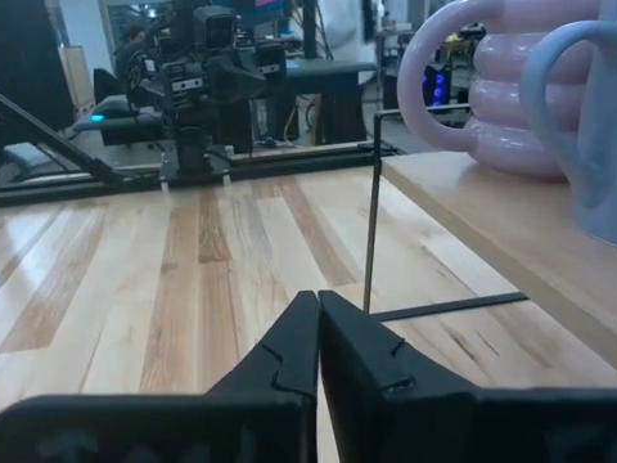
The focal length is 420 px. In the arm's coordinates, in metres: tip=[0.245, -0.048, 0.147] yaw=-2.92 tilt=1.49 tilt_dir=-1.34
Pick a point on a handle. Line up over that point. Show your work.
Handle: at (423, 49)
Spot straight below the gripper: below the image
Error right in the image: about 0.071 m
Error up in the image: about 0.159 m
Image right, in the arm's axes = (cos(yaw), sin(yaw)) = (cos(-2.92), sin(-2.92)) = (-0.976, -0.220)
Image up, in the arm's axes = (-sin(yaw), cos(yaw)) = (0.220, -0.976)
Move = error right * image right + error up * image up = 0.071 * (-0.976, -0.220) + 0.159 * (0.220, -0.976) = (-0.034, -0.171) m
New position = tip + move = (0.245, -0.048) + (-0.034, -0.171) = (0.211, -0.219) m
Length of the move = sqrt((-0.034)^2 + (-0.171)^2) = 0.174 m
Lined up already (within 0.02 m)? 0.174 >= 0.02, so no
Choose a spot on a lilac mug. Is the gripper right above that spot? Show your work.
Lilac mug: at (498, 140)
Spot straight below the gripper: below the image
Error right in the image: about 0.118 m
Error up in the image: about 0.152 m
Image right, in the arm's axes = (cos(yaw), sin(yaw)) = (cos(-2.92), sin(-2.92)) = (-0.976, -0.220)
Image up, in the arm's axes = (-sin(yaw), cos(yaw)) = (0.220, -0.976)
Move = error right * image right + error up * image up = 0.118 * (-0.976, -0.220) + 0.152 * (0.220, -0.976) = (-0.082, -0.174) m
New position = tip + move = (0.245, -0.048) + (-0.082, -0.174) = (0.163, -0.222) m
Length of the move = sqrt((-0.082)^2 + (-0.174)^2) = 0.192 m
Lined up (within 0.02 m)? 0.192 >= 0.02, so no
